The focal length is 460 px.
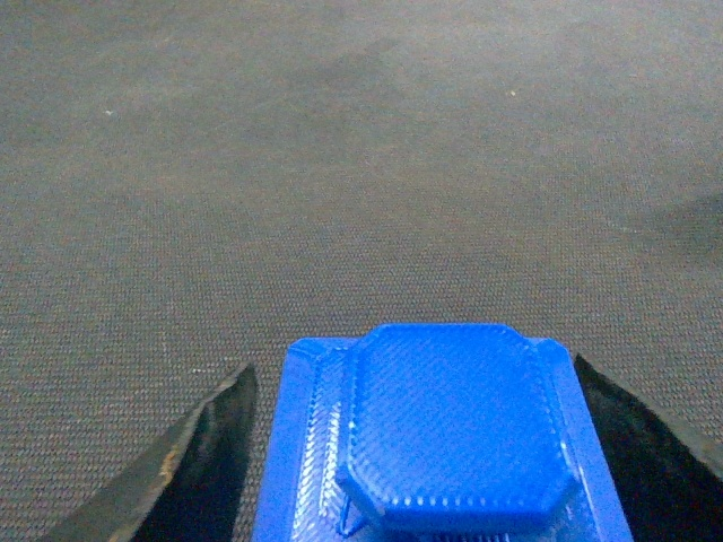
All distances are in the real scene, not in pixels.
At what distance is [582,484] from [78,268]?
8.01 inches

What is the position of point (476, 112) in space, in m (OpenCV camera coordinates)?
(0.070, -0.113, 0.304)

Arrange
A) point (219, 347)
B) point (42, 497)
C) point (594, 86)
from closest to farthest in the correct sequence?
point (42, 497) < point (219, 347) < point (594, 86)

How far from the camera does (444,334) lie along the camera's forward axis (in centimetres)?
7.8

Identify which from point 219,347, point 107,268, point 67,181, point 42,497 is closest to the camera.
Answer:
point 42,497

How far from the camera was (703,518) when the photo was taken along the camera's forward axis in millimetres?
67

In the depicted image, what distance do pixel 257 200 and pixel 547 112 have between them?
20.2cm

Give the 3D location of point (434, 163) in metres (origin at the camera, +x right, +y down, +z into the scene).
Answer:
(0.035, -0.066, 0.253)

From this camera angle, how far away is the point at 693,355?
152mm

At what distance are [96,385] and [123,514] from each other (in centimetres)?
10.6

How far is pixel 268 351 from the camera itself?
6.20 inches

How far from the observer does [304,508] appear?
0.064 metres

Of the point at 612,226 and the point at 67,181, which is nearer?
the point at 612,226

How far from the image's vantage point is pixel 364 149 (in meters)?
0.266

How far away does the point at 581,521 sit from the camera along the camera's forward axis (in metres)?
0.062

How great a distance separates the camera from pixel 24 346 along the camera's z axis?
16.2 cm

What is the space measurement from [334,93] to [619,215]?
21.6cm

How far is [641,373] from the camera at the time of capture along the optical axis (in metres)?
0.147

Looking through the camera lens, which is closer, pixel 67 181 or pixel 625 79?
pixel 67 181

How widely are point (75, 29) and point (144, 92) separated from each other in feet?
0.768

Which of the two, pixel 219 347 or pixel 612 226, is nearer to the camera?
pixel 219 347

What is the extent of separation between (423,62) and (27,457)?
37.6 cm

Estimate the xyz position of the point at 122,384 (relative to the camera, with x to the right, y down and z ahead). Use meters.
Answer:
(-0.082, 0.034, 0.149)
